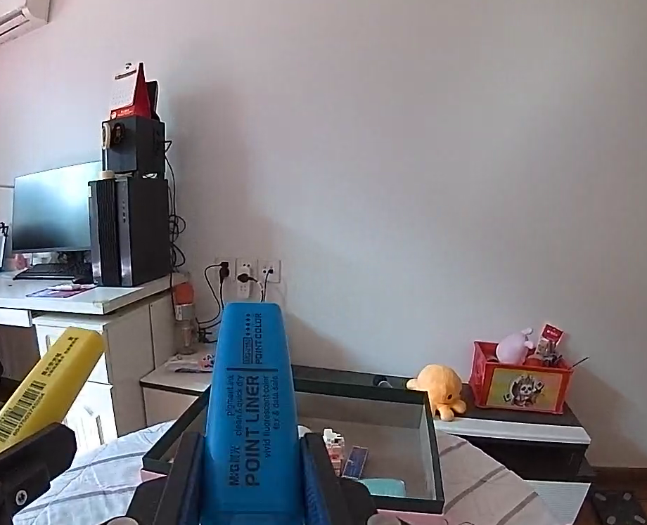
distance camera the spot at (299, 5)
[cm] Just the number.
147.9

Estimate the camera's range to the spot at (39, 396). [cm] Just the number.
12.6

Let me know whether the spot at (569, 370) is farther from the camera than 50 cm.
yes

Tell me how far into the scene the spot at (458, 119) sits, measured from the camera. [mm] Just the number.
1441

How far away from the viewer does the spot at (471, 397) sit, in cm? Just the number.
137.4

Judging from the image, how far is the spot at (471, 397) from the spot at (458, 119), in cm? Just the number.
95.4

